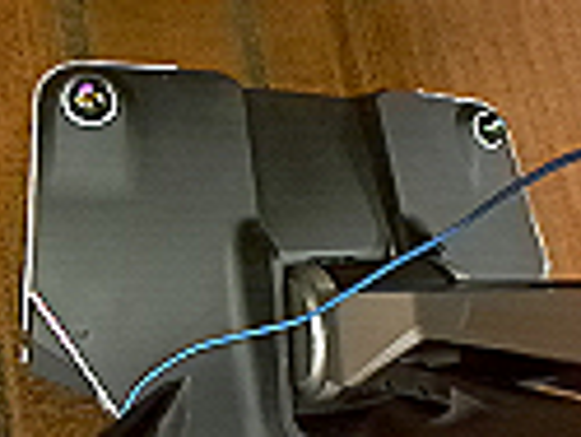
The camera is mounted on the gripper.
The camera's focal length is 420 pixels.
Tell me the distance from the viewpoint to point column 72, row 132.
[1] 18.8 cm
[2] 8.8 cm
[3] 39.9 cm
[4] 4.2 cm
[3]
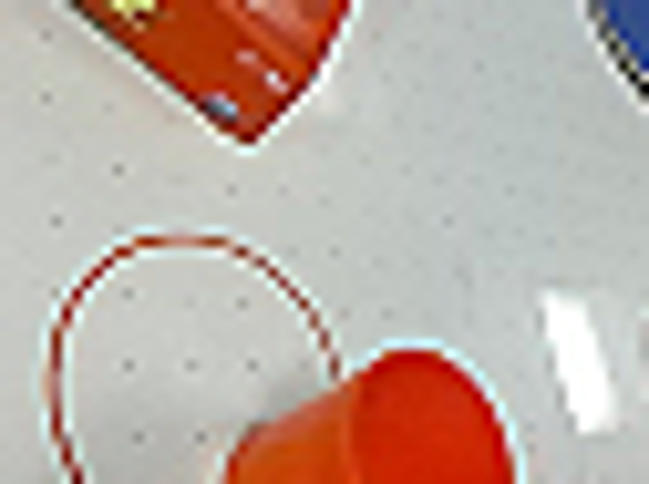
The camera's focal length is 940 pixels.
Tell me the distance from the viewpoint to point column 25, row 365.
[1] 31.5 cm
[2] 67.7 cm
[1]
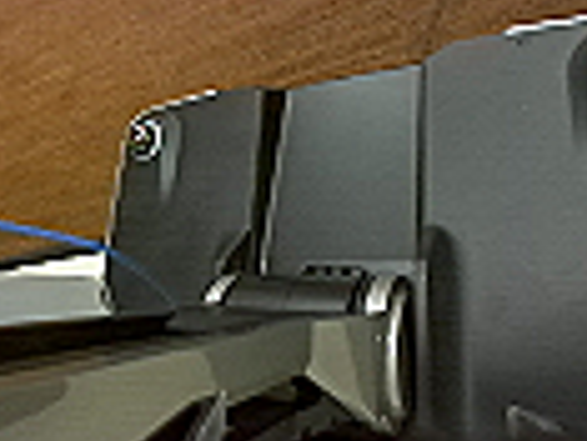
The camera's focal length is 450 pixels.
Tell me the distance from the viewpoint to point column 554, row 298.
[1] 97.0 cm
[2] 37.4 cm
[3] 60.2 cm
[2]
